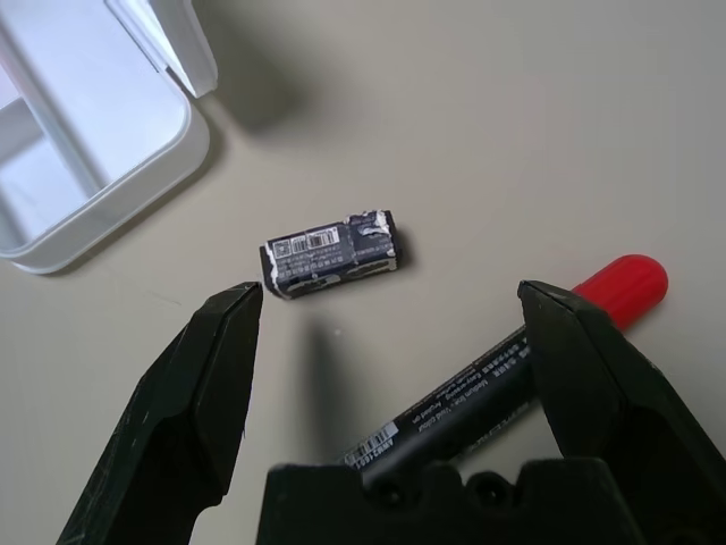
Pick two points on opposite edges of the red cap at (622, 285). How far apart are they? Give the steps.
True span ≈ 1.7 cm
Endpoints: (607, 265), (643, 314)
Span in the image = sqrt((643 - 607)^2 + (314 - 265)^2) = 61 px
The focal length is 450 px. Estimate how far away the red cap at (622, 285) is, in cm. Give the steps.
Distance = focal length * true span / span in the image = 450 * 1.7 / 61 = 12.5 cm
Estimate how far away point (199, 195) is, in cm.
15.9
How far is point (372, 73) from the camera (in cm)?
16.6
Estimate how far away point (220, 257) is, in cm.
15.0
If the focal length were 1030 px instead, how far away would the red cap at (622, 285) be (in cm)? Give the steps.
Distance = focal length * true span / span in the image = 1030 * 1.7 / 61 = 28.7 cm
